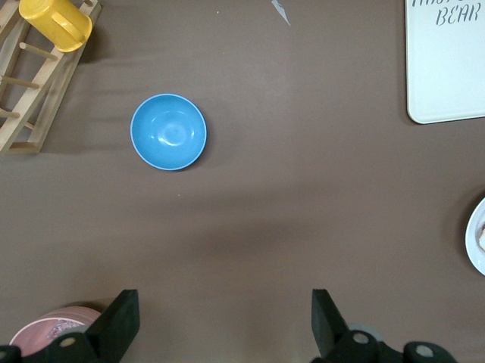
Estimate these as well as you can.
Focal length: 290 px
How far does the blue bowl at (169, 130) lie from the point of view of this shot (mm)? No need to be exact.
560 mm.
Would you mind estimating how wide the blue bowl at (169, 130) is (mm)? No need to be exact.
134 mm.
